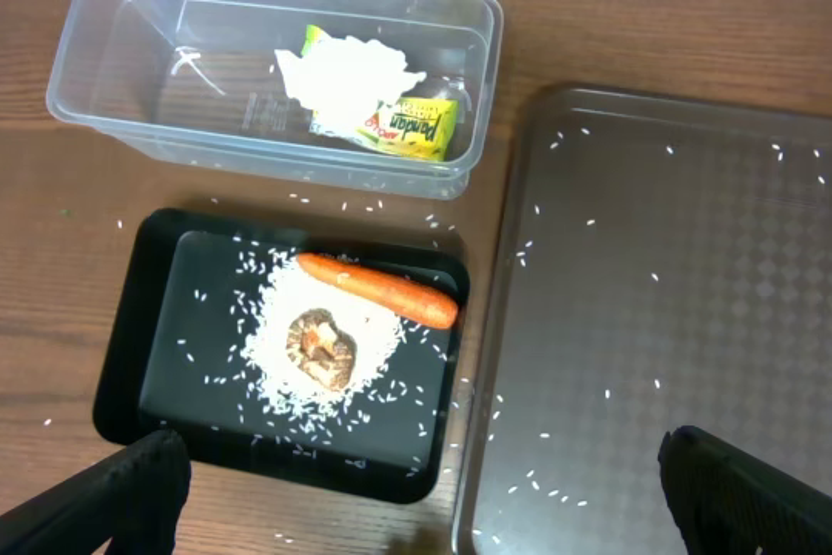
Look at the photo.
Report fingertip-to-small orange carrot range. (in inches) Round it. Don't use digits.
eleven inches
